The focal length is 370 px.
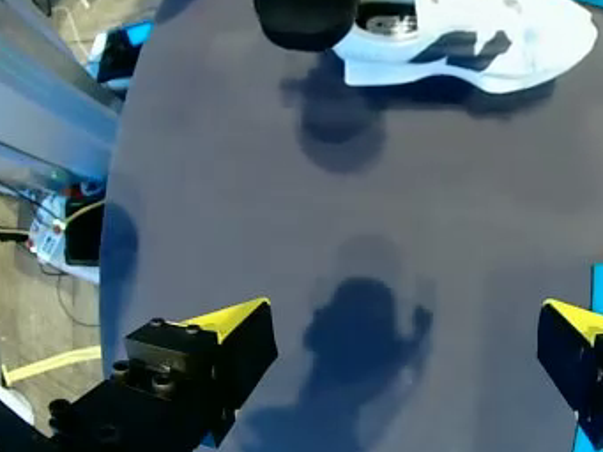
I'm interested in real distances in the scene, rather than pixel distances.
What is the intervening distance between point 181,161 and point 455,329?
0.386 metres

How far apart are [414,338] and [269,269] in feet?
0.588

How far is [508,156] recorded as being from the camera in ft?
1.254

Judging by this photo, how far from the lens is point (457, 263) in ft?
1.269

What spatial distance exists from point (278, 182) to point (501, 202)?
0.854 ft

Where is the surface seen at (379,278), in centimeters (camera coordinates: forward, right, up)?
(40.3, 8.4, -5.8)

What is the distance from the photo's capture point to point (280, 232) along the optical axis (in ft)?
1.404

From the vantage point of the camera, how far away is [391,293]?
39.9 cm

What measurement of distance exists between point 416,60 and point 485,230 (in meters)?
0.205

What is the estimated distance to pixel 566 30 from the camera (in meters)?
0.251

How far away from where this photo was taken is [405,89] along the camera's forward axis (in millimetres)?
412

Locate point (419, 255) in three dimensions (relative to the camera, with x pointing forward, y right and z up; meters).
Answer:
(0.396, 0.129, -0.034)

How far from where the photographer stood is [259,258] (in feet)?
1.413

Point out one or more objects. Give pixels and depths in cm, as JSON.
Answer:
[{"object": "white shoe", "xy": [465, 37], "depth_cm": 27.1}]

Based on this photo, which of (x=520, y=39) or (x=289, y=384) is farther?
(x=289, y=384)

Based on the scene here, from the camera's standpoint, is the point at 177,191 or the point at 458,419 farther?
the point at 177,191

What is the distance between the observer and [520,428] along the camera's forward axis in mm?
355
